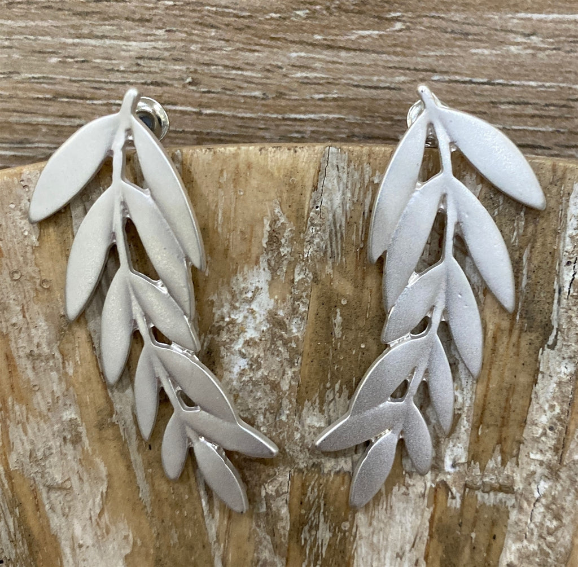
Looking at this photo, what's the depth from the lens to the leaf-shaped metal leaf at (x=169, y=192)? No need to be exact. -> about 8 centimeters
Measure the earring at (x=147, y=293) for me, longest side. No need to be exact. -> about 5 centimeters
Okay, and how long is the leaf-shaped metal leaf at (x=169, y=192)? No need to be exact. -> about 2 centimeters
